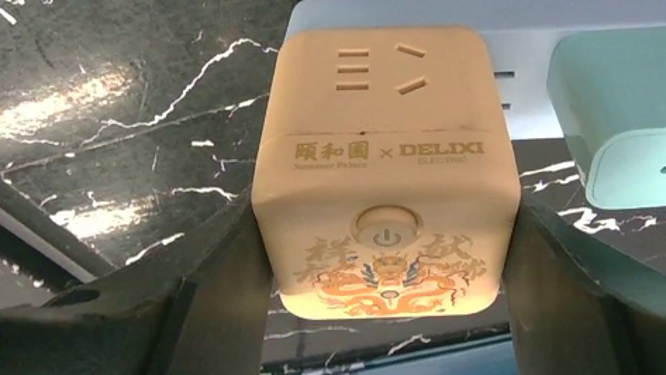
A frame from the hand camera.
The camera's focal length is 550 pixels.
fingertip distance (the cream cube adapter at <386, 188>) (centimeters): 3.9
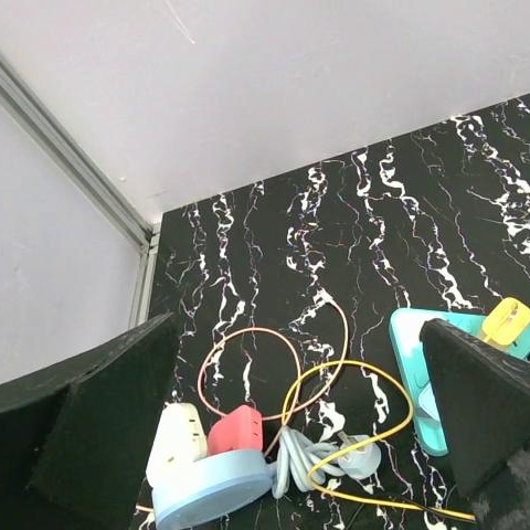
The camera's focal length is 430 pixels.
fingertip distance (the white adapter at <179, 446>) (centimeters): 26.4
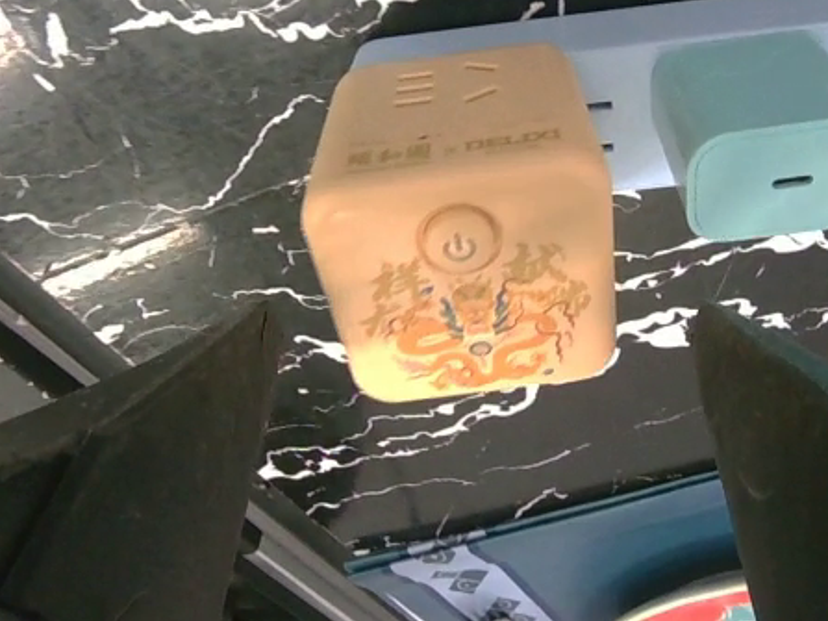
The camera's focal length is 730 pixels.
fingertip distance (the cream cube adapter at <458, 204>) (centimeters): 3.1
